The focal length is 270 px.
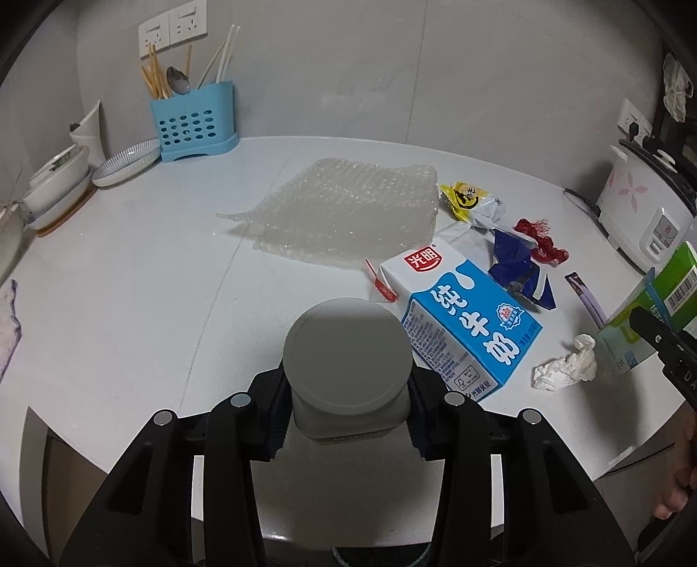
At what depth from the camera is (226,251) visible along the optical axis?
0.233m

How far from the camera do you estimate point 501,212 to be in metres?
0.282

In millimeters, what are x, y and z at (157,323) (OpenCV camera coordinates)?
(-153, 30, 177)

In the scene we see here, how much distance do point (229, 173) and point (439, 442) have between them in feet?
1.309

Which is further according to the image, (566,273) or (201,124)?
(201,124)

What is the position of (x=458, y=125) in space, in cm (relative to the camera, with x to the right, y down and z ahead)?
(21.1, -30.0, 40.3)

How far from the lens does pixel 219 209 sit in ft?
0.916

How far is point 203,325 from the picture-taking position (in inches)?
7.12

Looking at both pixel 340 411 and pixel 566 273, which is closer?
pixel 340 411

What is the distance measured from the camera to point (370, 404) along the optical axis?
0.063m

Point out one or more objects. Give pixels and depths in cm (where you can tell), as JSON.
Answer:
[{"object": "blue milk carton", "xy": [466, 327], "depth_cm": 14.4}, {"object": "purple strip", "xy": [586, 296]}, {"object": "blue wrapper", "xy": [519, 270], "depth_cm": 19.6}, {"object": "blue utensil holder", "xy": [191, 122], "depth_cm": 34.1}, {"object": "small white-capped bottle", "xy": [347, 360], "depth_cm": 7.1}, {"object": "white counter", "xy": [130, 305], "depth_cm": 18.4}]

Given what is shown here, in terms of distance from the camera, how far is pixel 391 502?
113 mm

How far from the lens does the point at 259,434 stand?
0.065 metres

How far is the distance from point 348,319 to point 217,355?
0.131m

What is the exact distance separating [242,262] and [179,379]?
0.115 meters

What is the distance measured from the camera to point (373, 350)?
0.073m

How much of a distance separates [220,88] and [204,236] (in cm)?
28.3
